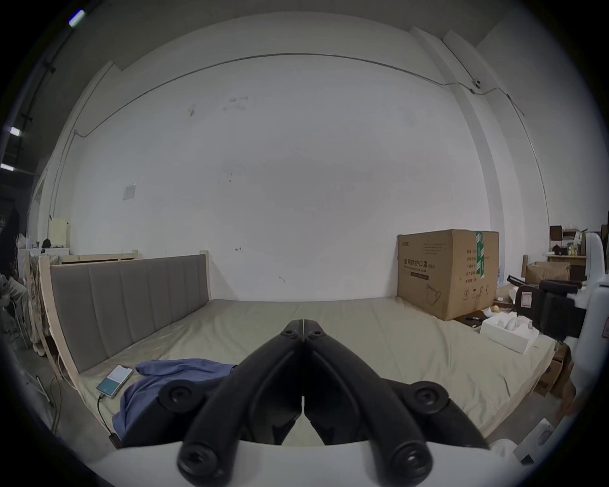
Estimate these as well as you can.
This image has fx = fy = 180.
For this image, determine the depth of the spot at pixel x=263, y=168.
roughly 36.5 inches
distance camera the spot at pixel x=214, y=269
roughly 38.7 inches
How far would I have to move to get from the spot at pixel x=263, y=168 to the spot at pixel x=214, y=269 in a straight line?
roughly 25.6 inches
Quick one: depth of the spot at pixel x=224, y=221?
roughly 37.8 inches
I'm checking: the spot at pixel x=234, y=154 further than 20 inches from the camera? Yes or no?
yes
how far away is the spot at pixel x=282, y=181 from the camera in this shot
roughly 36.2 inches
